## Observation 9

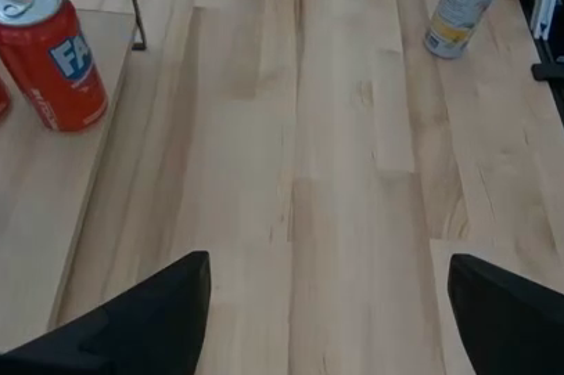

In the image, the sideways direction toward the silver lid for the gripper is left.
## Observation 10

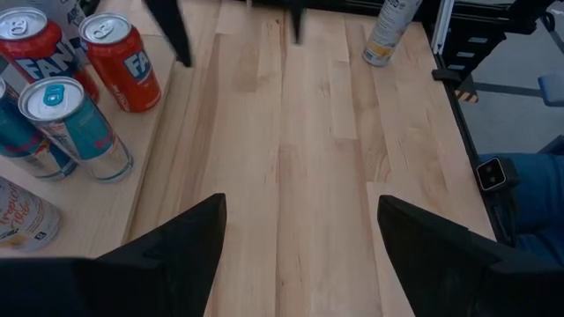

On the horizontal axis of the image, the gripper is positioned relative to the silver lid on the right.
